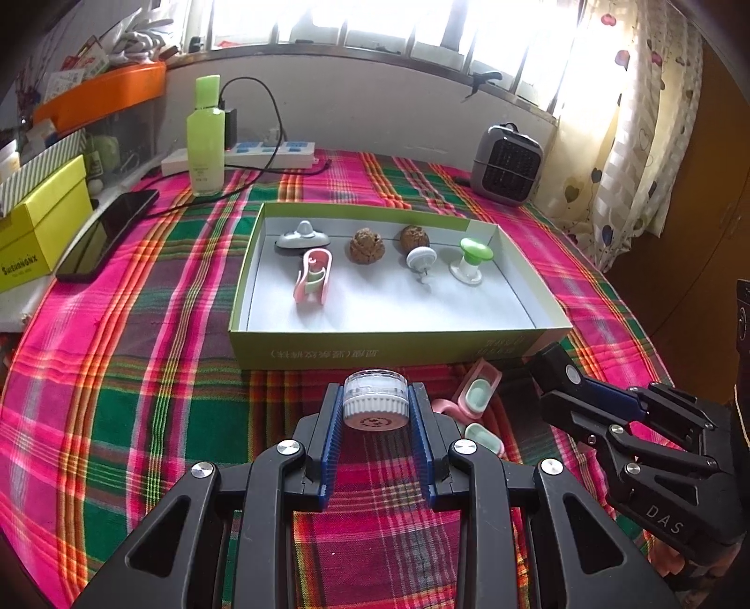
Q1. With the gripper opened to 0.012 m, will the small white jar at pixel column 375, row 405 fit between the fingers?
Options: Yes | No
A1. No

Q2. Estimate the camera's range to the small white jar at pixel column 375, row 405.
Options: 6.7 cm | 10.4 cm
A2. 10.4 cm

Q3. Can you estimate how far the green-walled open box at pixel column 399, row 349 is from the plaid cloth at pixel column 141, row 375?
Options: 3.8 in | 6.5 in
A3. 6.5 in

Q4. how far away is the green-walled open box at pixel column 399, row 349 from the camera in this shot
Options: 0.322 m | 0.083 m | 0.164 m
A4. 0.164 m

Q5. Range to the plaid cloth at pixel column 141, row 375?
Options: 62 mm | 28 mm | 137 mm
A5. 137 mm

